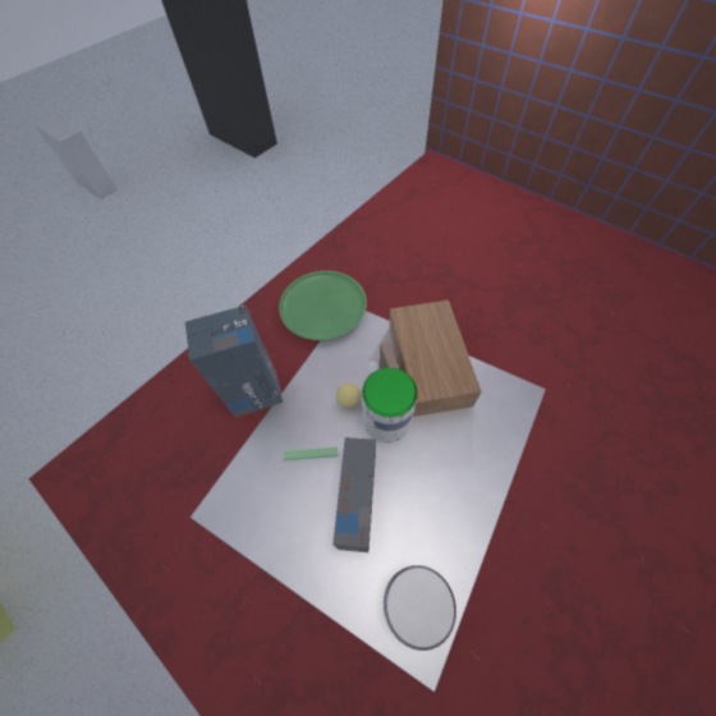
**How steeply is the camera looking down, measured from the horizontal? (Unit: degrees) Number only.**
59

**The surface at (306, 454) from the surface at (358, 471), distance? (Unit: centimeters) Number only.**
11.2

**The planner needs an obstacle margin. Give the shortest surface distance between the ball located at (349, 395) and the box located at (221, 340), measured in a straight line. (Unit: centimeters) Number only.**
8.7

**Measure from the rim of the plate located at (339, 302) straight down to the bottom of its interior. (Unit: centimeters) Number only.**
0.9

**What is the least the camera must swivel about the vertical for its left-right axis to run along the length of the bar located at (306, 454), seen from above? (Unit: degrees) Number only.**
4

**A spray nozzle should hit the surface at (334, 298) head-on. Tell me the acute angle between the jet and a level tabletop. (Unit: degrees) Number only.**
90

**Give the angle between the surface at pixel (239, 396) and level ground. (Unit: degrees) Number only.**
90

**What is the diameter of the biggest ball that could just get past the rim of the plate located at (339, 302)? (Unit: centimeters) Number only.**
15.4

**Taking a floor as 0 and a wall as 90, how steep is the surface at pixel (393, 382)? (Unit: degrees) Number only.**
0

